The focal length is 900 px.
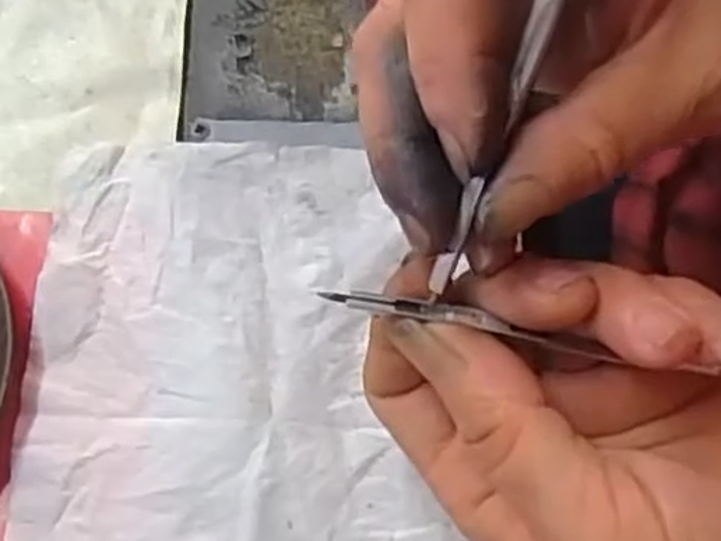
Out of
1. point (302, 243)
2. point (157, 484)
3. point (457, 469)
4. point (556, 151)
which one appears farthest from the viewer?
point (302, 243)

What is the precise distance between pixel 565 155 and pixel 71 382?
0.16 metres

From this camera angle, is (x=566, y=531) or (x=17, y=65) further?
(x=17, y=65)

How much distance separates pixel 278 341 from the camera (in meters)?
0.27

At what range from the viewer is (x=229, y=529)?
25.0 cm

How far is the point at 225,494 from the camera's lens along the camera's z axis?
0.25 m

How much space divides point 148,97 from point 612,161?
168mm

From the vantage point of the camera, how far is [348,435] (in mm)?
262

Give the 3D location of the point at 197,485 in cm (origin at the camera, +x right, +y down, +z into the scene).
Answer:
(-4.6, 6.1, 25.2)

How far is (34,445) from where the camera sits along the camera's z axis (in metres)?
0.26

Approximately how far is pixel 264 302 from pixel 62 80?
0.353 feet

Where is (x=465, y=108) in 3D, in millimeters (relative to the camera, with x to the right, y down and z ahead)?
(20, -31, 173)

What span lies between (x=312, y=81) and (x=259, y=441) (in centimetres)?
12.5

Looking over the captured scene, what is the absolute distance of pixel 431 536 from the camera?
0.844 feet

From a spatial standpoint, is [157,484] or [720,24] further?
[157,484]

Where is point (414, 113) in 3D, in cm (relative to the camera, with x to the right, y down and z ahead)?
(1.1, -3.2, 18.8)

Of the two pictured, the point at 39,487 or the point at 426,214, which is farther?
the point at 39,487

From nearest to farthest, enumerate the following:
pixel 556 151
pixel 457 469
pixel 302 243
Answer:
pixel 556 151, pixel 457 469, pixel 302 243

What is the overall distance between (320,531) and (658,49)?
151 mm

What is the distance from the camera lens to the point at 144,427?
0.846 feet

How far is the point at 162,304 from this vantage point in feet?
0.88

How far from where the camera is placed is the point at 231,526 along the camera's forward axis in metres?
0.25

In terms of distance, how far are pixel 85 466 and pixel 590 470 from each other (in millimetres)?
141
